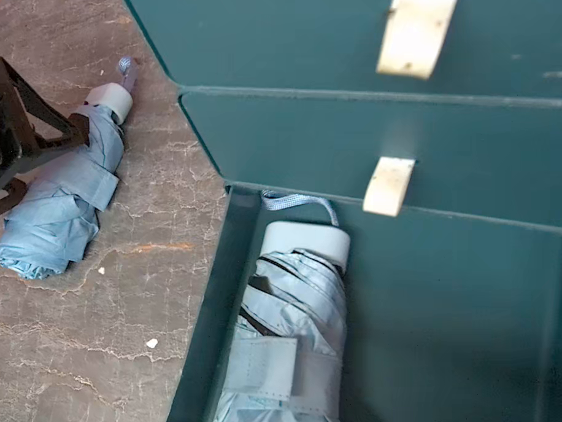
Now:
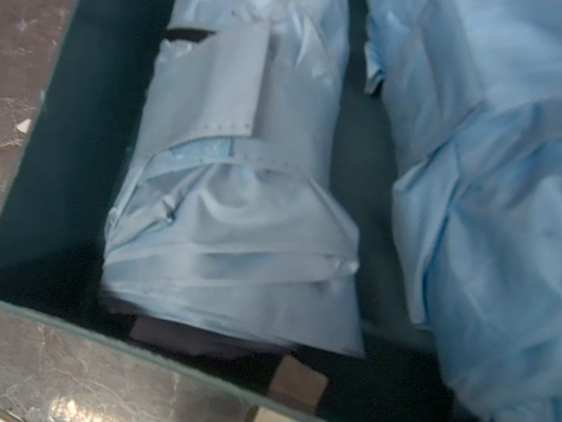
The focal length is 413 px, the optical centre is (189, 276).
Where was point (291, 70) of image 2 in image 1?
[311, 355]
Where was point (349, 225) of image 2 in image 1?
out of view
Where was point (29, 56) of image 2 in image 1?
[152, 297]
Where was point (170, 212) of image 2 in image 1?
out of view
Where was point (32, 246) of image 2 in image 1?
out of view
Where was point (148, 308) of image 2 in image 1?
out of view
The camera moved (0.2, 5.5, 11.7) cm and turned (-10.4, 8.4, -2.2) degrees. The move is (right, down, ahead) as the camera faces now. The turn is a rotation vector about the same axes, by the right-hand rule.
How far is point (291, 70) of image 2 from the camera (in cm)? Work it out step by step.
Match in image 1: (311, 355)
Lens distortion: small, but non-square pixels can throw off triangulation
Estimated depth ≈ 11.8 cm
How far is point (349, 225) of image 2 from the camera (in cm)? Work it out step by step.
Match in image 1: out of view, so can't triangulate
Estimated depth ≈ 11.5 cm
